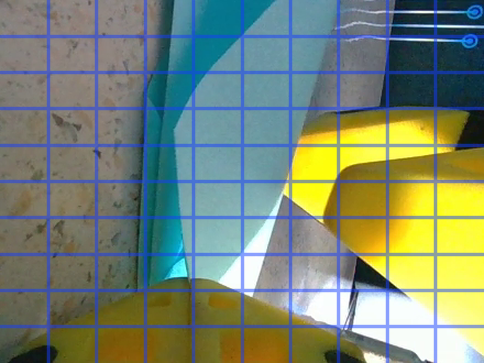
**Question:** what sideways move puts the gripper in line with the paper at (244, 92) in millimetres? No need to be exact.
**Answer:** Right: 12 mm.

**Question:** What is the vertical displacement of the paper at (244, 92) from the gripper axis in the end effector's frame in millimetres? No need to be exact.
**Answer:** Up: 40 mm.

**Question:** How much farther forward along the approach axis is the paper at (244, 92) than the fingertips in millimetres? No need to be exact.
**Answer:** 24 mm.

